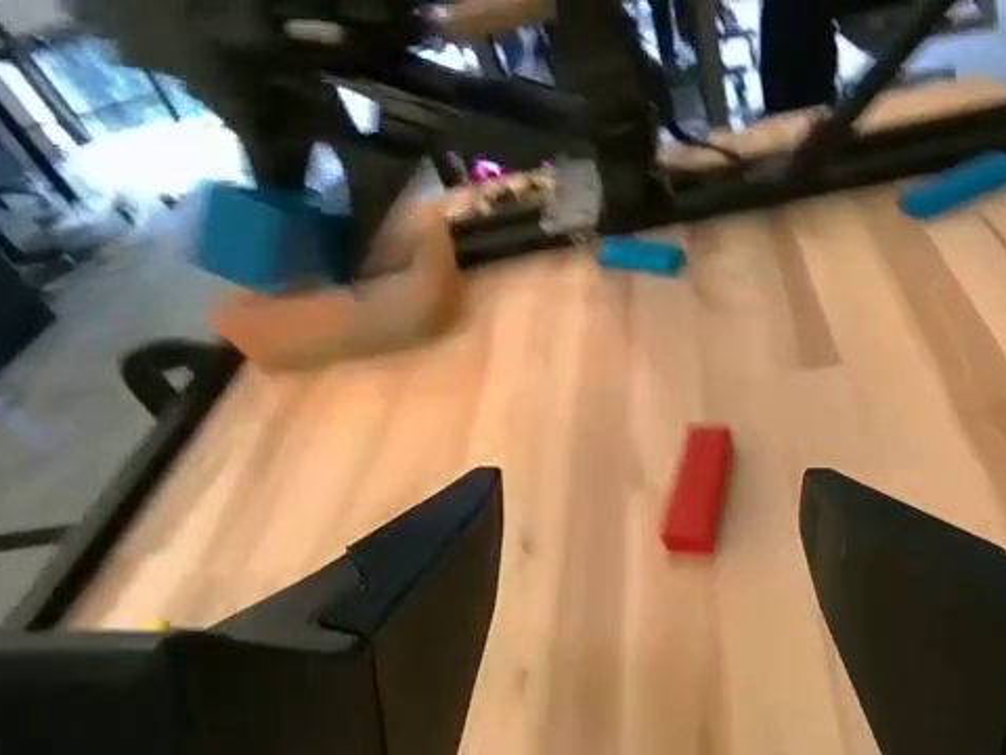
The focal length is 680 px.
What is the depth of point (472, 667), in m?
0.088
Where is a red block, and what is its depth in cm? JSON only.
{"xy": [707, 454], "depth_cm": 36.8}
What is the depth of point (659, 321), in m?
0.495
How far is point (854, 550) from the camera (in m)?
0.089
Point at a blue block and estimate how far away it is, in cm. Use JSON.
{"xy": [988, 175], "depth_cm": 50.6}
